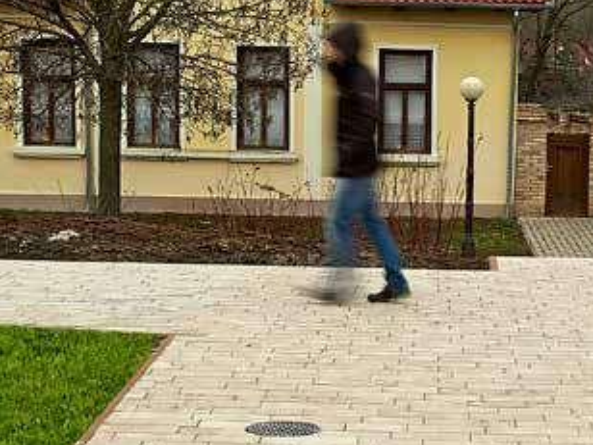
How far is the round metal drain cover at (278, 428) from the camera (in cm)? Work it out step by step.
Endpoints: (245, 428), (320, 428)
Physical size ≈ 39.8 cm
Size in the image = 320 - 245 = 75 px
Focal length ≈ 1400 px
Depth = focal length × physical size / size in the image = 1400 × 39.8 / 75 = 742.9 cm
